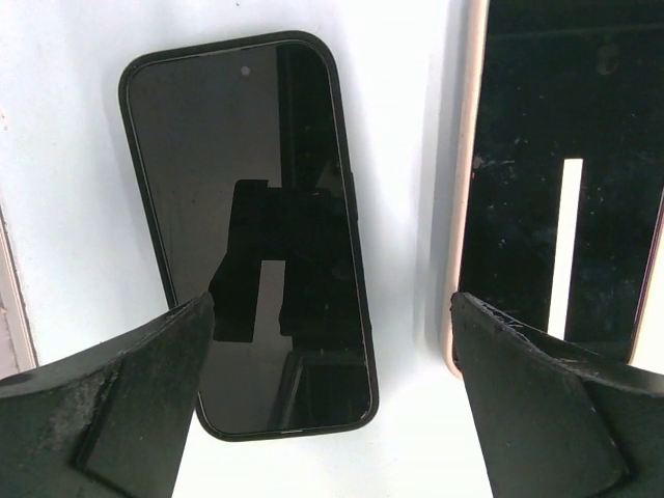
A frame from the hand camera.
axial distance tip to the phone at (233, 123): 0.04 meters
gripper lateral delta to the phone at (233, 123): left: 0.03 meters
